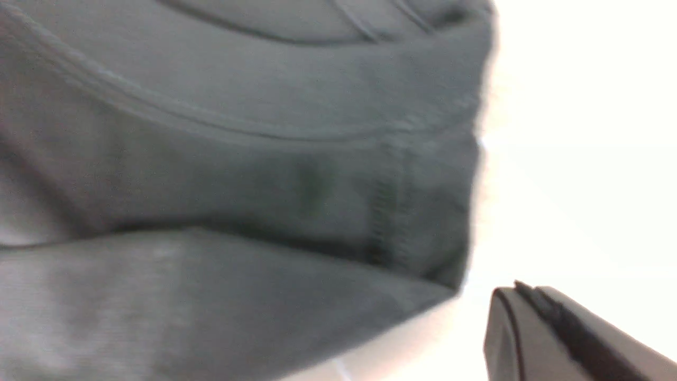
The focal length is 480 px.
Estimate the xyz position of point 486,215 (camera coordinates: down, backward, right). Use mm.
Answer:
(5, -136, 39)

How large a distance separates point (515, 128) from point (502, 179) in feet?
0.047

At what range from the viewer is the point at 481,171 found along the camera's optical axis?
0.129m

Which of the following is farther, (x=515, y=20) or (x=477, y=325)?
(x=477, y=325)

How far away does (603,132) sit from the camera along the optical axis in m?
0.127

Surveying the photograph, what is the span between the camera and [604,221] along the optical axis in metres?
0.139

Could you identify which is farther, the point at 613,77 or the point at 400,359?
the point at 400,359

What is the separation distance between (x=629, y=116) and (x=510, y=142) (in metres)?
0.031

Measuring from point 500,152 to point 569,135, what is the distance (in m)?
0.018

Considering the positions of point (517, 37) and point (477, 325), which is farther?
point (477, 325)

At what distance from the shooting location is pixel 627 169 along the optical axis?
0.433 feet

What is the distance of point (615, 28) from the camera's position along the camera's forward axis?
0.376 feet

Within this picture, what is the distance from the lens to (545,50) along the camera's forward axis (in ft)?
0.380

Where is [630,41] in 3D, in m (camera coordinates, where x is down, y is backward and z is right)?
(-0.038, -0.116, 0.068)

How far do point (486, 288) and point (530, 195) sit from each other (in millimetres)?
32

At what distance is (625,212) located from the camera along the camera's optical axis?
138 millimetres

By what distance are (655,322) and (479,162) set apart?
0.086 meters

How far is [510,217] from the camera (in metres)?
0.136

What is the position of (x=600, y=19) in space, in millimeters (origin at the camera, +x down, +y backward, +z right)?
(-42, -113, 59)

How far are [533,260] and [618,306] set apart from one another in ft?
0.116

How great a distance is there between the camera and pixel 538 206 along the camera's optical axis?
0.135 meters
